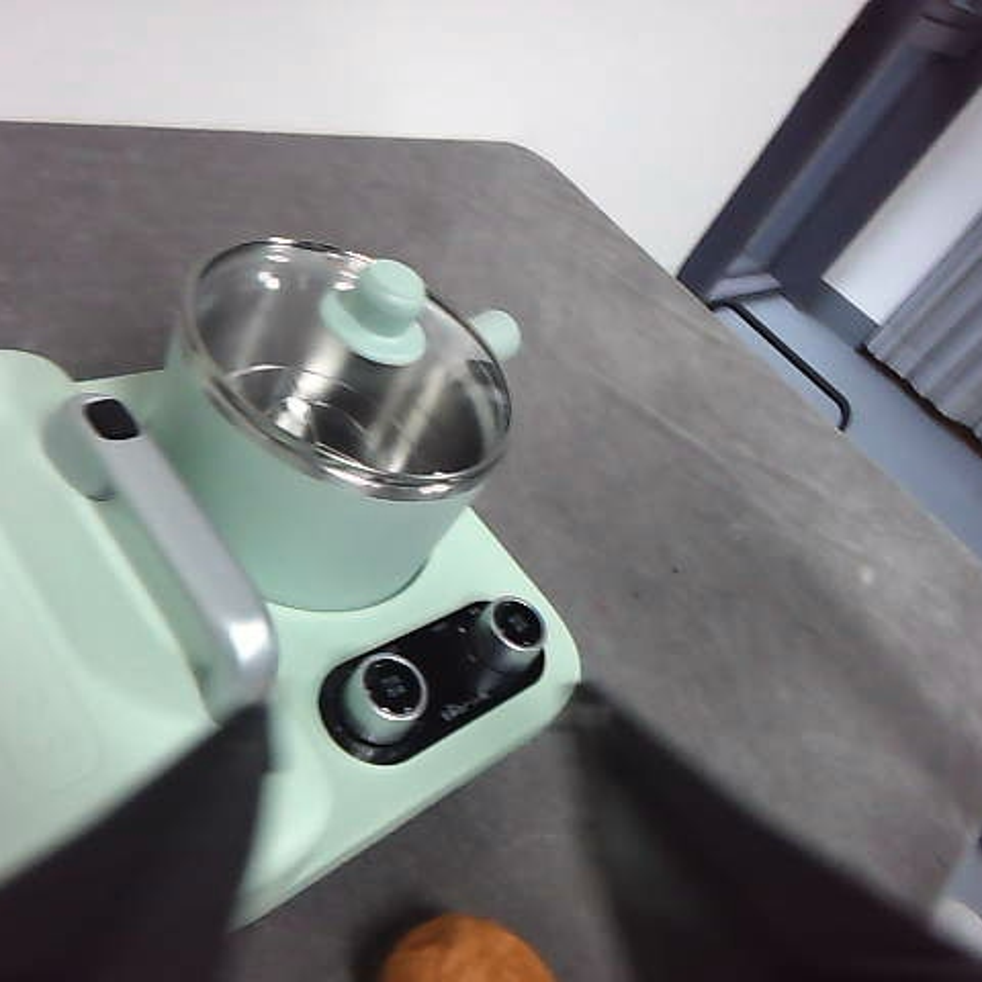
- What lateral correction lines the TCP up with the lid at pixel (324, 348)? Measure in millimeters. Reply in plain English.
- In the left-right direction, the lid at pixel (324, 348) is displaced from the claw by 46 mm to the left.
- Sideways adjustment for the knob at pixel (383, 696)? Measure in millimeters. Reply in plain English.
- Compared with the fingertips, the knob at pixel (383, 696) sits off to the side by 18 mm to the left.
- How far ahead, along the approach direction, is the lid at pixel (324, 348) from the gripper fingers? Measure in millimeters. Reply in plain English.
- Moving straight along its axis, the tool tip reaches the level of the lid at pixel (324, 348) after 311 mm.
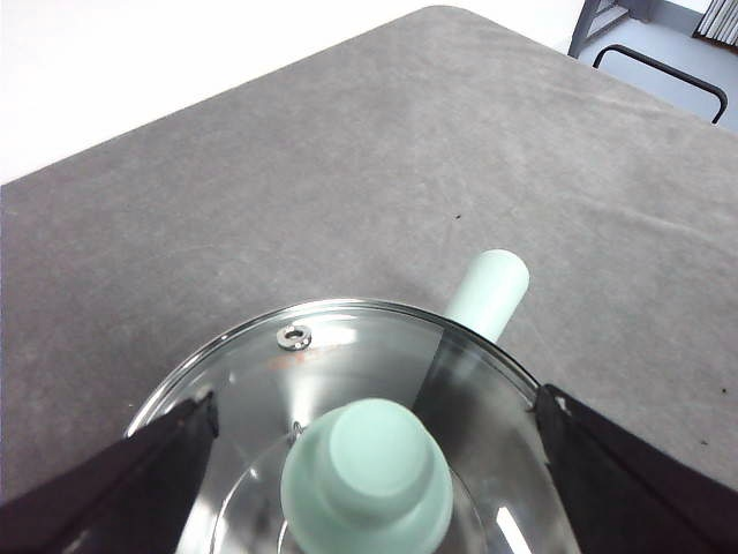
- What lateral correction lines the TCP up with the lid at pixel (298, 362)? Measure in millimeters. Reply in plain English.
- In the left-right direction, the lid at pixel (298, 362) is displaced from the claw by 31 mm to the left.
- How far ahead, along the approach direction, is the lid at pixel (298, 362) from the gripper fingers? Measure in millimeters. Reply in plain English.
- Moving straight along its axis, the tool tip reaches the level of the lid at pixel (298, 362) after 69 mm.
